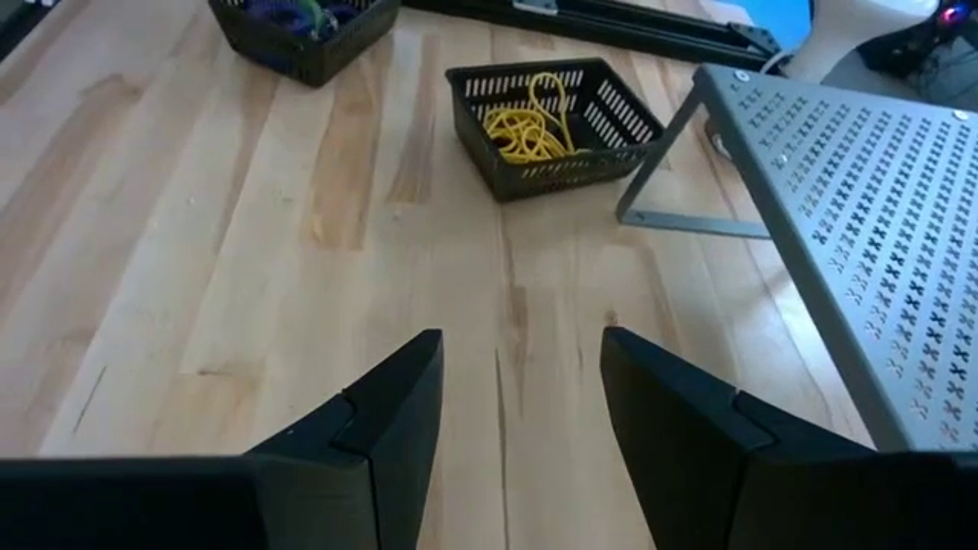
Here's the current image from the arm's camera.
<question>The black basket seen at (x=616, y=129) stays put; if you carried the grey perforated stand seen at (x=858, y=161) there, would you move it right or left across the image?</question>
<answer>left</answer>
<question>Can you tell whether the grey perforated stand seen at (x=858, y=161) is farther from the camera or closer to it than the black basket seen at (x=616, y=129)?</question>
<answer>closer</answer>
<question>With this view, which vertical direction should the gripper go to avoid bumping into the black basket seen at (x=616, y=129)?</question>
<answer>down</answer>
